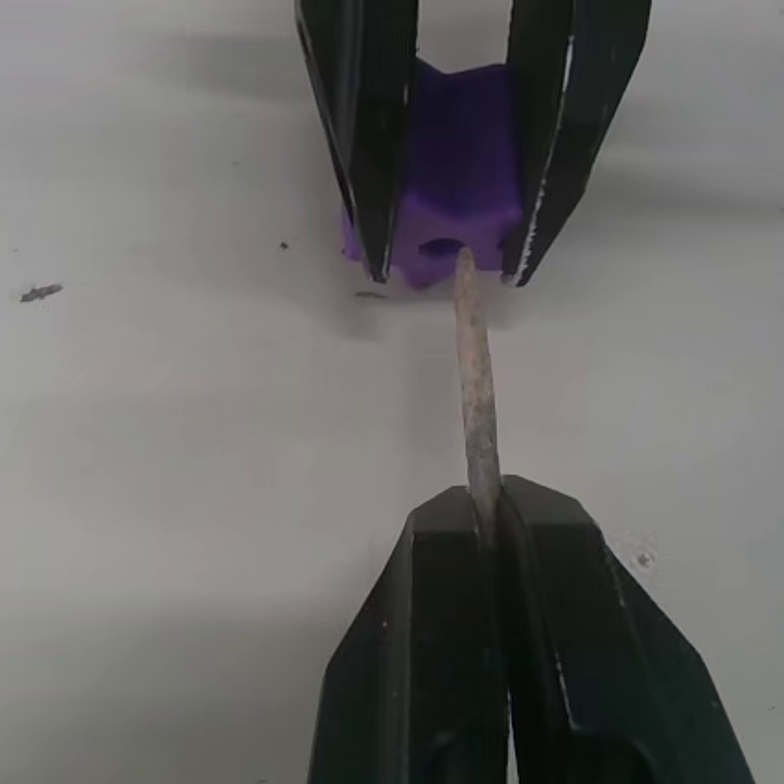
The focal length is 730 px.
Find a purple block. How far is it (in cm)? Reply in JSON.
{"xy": [461, 197], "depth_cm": 11.4}
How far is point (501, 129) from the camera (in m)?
0.119
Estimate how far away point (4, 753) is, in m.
0.104
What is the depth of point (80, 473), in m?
0.121
